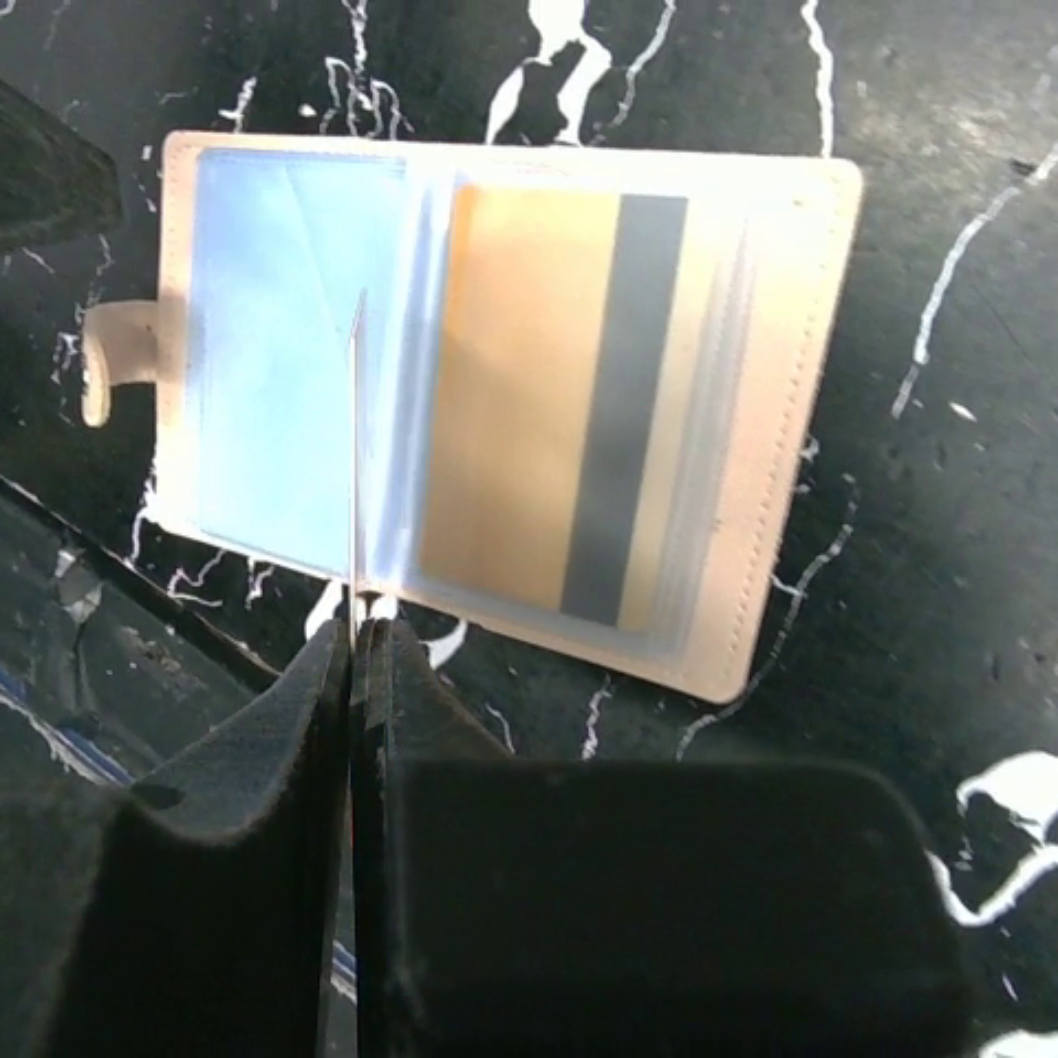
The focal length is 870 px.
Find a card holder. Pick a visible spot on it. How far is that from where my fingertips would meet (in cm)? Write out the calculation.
Where the fingertips would meet: at (357, 635), depth ≈ 14.9 cm
Card holder: at (596, 325), depth ≈ 17.1 cm
Ahead = object depth - fingertip depth = 17.1 - 14.9 = 2.2 cm
Right of the fingertips ≈ 4.6 cm
Down from the fingertips ≈ -5.9 cm
Distance = √(ahead² + right² + down²) = √(2.2² + 4.6² + (-5.9)²) = 7.8 cm
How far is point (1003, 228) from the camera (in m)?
0.143
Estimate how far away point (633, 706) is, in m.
0.195
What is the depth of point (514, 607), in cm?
19.5
